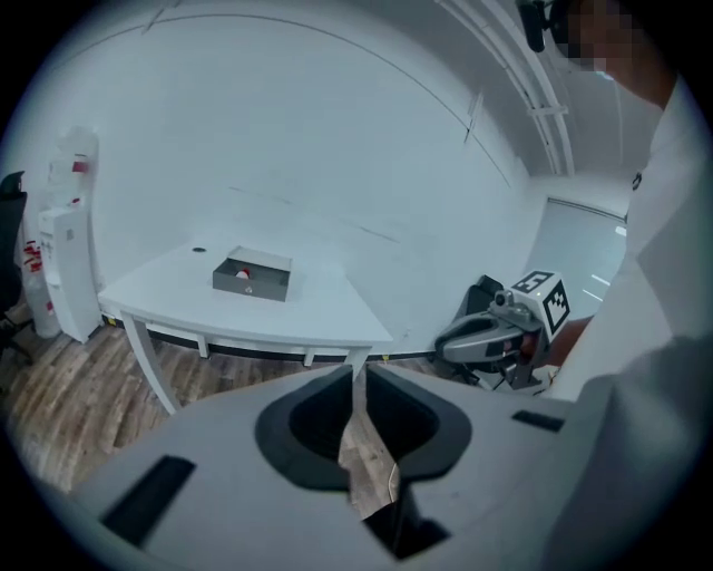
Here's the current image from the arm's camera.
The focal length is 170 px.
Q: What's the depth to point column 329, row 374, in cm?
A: 9
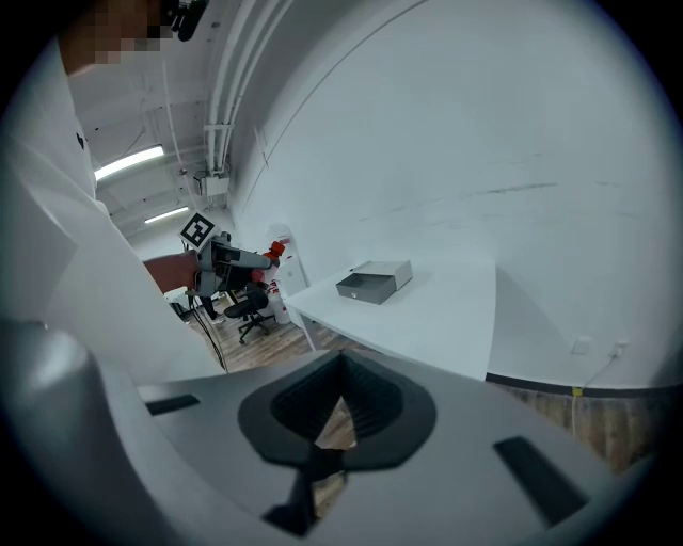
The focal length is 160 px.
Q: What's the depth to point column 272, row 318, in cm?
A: 226
